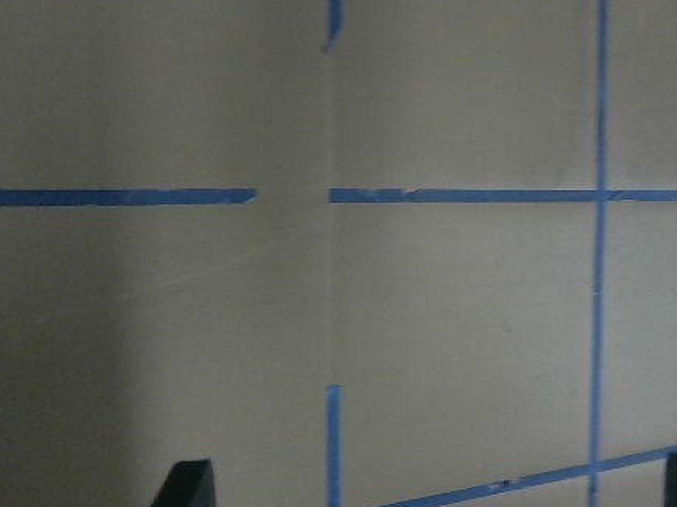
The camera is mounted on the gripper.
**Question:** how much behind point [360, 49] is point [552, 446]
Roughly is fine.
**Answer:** 0.12 metres

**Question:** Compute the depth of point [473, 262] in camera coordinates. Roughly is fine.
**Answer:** 0.57 metres

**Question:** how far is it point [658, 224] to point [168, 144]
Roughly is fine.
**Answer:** 0.43 metres

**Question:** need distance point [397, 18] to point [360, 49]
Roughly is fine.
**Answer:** 0.04 metres

